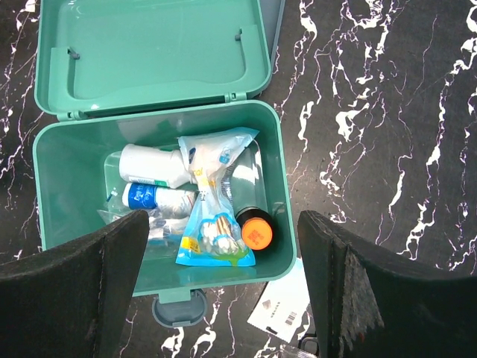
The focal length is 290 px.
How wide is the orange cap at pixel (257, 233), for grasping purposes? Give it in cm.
2.9 cm.
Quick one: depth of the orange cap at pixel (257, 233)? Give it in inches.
10.8 in.
